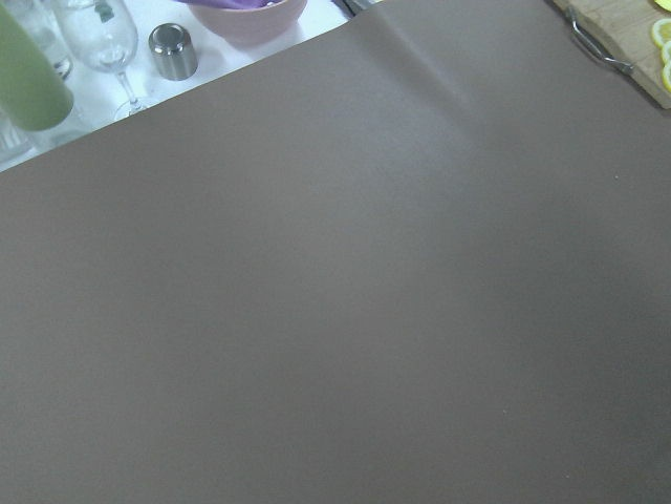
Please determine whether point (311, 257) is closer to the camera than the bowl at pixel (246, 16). Yes
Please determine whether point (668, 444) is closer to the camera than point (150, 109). Yes
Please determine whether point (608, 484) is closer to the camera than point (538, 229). Yes
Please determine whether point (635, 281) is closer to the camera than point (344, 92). Yes
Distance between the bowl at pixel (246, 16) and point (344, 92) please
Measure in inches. They're about 6.9 inches apart.
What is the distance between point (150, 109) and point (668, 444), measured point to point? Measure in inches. I get 23.5 inches.
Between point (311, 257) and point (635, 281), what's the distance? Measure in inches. approx 12.4 inches
